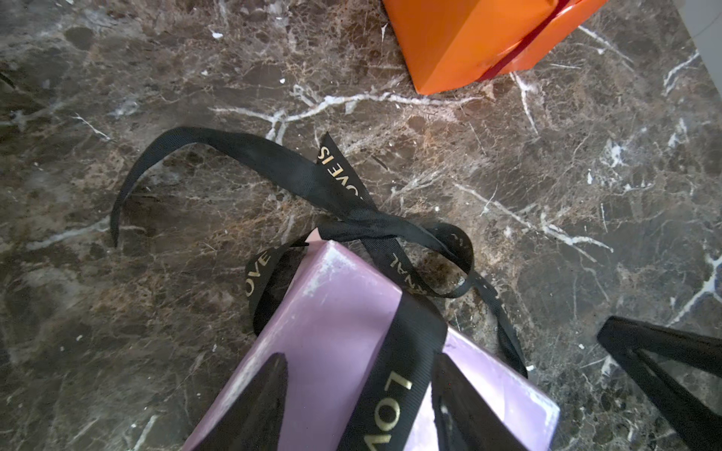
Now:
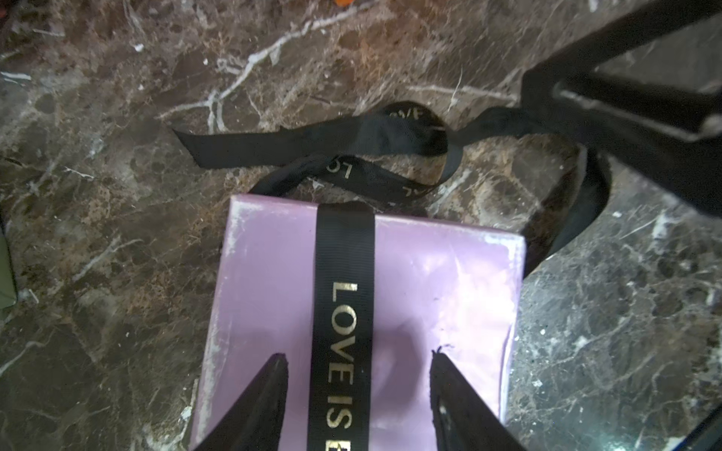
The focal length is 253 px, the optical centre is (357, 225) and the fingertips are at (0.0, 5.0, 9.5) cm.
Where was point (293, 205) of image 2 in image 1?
[382, 279]
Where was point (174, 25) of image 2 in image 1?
[262, 34]
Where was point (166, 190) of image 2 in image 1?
[195, 186]
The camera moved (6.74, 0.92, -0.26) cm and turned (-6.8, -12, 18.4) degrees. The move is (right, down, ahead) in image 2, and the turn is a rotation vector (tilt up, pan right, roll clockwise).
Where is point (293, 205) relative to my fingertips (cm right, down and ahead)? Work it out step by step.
In image 1: (382, 279)
Lens distortion: small
With the camera's turn undone = (382, 279) rotated by (6.8, 12, -18.4) degrees = (448, 231)
Parallax in x = 448 - 293 = 155 px
Pixels from centre = 448 - 357 = 91 px
Depth = (focal length * move right - pixels from centre * move ahead) / parallax = (253 * 6.74 - 91 * (-0.26)) / 155 = (1705.22 - (-23.66)) / 155 = 1728.88 / 155 = 11.2 cm
Right of the camera = (x - centre x) * depth / focal length = (293 - 357) * 11.2 / 253 = -2.8 cm
Down from the camera = (y - centre y) * depth / focal length = (205 - 225) * 11.2 / 253 = -0.9 cm
Offset = (right, down, depth) - fingertips = (-2.8, -0.9, 11.2) - (0.0, 5.0, 9.5) = (-2.8, -5.9, 1.7) cm
Would closing now pinch that exact spot? no
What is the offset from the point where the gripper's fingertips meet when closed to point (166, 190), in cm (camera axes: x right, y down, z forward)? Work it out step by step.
In image 1: (195, 186)
Lens distortion: small
With the camera's turn undone = (195, 186) rotated by (6.8, 12, -18.4) degrees = (252, 202)
Parallax in x = 252 - 166 = 86 px
Pixels from centre = 252 - 357 = -105 px
Depth = (focal length * move right - pixels from centre * move ahead) / parallax = (253 * 6.74 - (-105) * (-0.26)) / 86 = (1705.22 - 27.3) / 86 = 1677.92 / 86 = 19.5 cm
Right of the camera ≈ -14.8 cm
Down from the camera ≈ -2.5 cm
Offset = (right, down, depth) - fingertips = (-14.8, -2.5, 19.5) - (0.0, 5.0, 9.5) = (-14.8, -7.5, 10.0) cm
Would closing now pinch that exact spot? no
